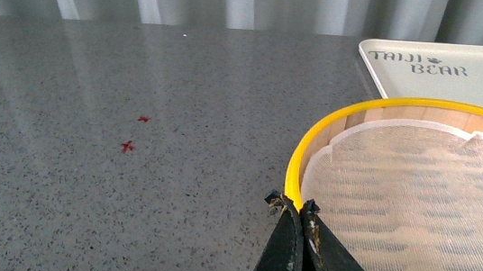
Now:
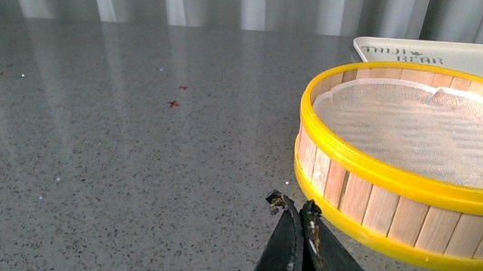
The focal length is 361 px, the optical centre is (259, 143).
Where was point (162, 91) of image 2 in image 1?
[116, 124]
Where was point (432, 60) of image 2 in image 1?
[453, 71]
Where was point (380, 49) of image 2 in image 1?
[391, 56]
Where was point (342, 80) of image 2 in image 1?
[346, 125]
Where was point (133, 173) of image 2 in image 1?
out of view
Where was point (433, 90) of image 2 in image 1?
[467, 136]
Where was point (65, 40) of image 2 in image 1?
[13, 47]
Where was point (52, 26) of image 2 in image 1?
[3, 26]
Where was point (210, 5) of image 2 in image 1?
[190, 1]
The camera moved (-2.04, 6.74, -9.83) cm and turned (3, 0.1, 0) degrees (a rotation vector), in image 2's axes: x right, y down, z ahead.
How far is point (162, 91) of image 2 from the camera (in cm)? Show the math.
Match in image 1: (116, 124)
Lens distortion: small
With the camera's turn undone = (116, 124) rotated by (-3, -0.1, 0) degrees = (115, 143)
Shift in y = 143 − 91 = 52 px
Pixels from centre = 143 − 143 = 0 px
Depth = (focal length × move down − pixels from centre × move ahead) / shift = (361 × 6.74 − 0 × (-9.83)) / 52 = (2433.14 − 0) / 52 = 2433.14 / 52 = 46.8 cm
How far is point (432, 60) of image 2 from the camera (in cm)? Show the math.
Match in image 1: (453, 71)
Lens distortion: small
With the camera's turn undone = (453, 71) rotated by (-3, -0.1, 0) degrees = (450, 91)
Shift in y = 91 − 60 = 31 px
Pixels from centre = 91 − 143 = -52 px
Depth = (focal length × move down − pixels from centre × move ahead) / shift = (361 × 6.74 − (-52) × (-9.83)) / 31 = (2433.14 − 511.16) / 31 = 1921.98 / 31 = 62.0 cm
